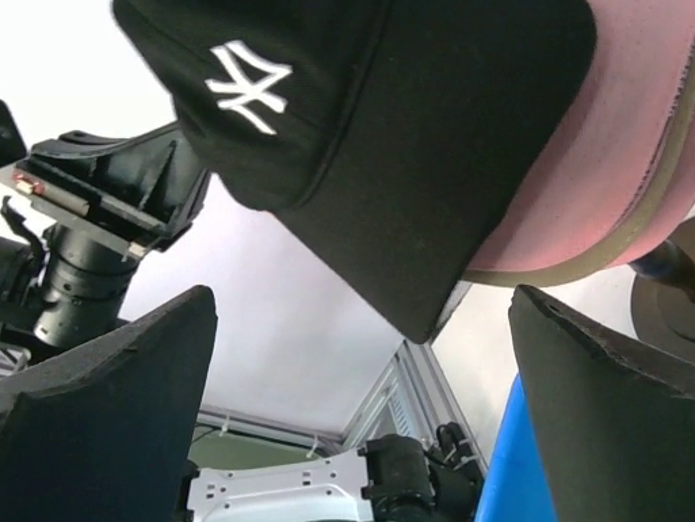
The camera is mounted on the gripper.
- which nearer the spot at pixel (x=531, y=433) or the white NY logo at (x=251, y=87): the white NY logo at (x=251, y=87)
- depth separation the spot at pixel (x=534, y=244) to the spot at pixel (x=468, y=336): 57.1 cm
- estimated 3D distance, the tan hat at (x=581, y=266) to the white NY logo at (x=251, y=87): 14.5 cm
